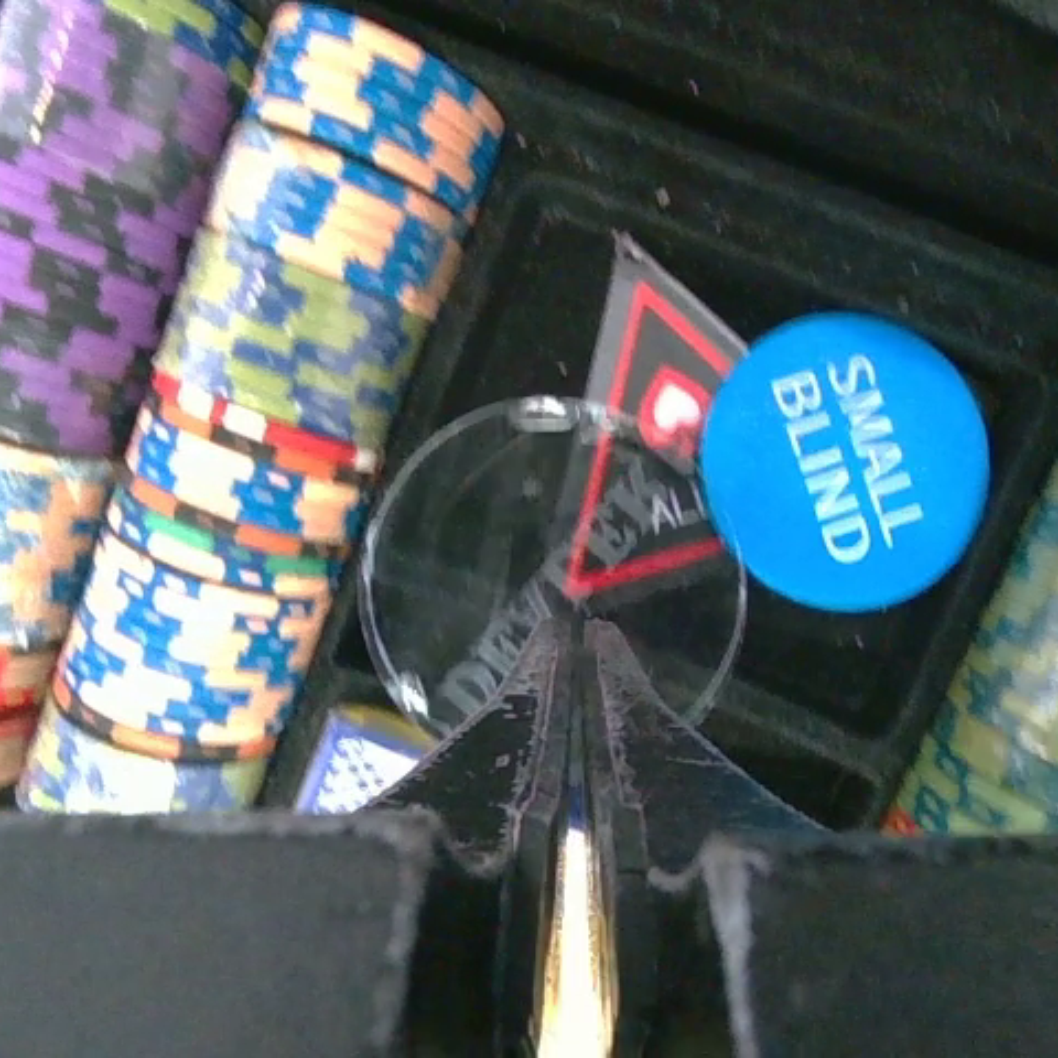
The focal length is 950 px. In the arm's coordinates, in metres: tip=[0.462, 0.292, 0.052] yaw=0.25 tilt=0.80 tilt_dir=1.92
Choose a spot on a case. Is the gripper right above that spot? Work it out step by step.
Case: pixel (880, 155)
Going straight down, the gripper lands at: (577, 637)
Error right in the picture ≈ 0.045 m
Error up in the picture ≈ 0.074 m
Picture right, in the arm's axes = (cos(yaw), sin(yaw)) = (cos(0.25), sin(0.25)) = (0.969, 0.247)
Picture up, in the arm's axes = (-sin(yaw), cos(yaw)) = (-0.247, 0.969)
Move = error right × picture right + error up × picture up = 0.045 × (0.969, 0.247) + 0.074 × (-0.247, 0.969) = (0.025, 0.083) m
Goal = tip + move = (0.462, 0.292) + (0.025, 0.083) = (0.487, 0.375) m
Length of the move = √(0.025² + 0.083²) = 0.087 m
Lined up (within 0.02 m)? 0.087 ≥ 0.02, so no
